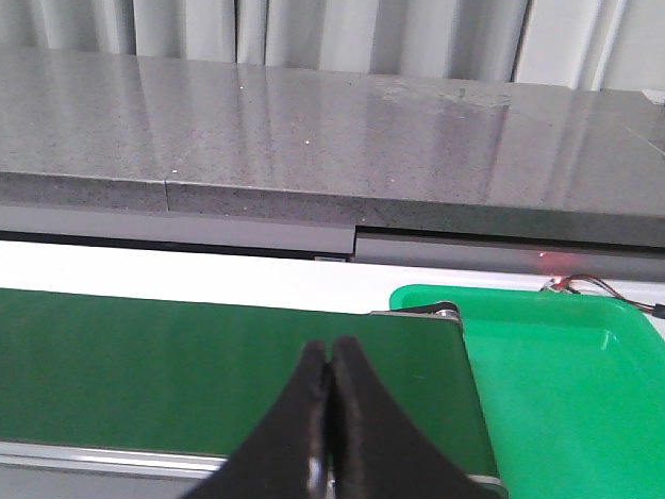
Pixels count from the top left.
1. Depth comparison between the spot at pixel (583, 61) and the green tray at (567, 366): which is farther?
The spot at pixel (583, 61)
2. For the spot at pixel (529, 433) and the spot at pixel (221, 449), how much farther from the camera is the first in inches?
4.3 in
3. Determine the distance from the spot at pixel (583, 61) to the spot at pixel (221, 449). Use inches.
43.7 in
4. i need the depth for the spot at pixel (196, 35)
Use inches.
43.4 in
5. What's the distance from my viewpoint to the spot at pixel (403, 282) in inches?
24.6 in
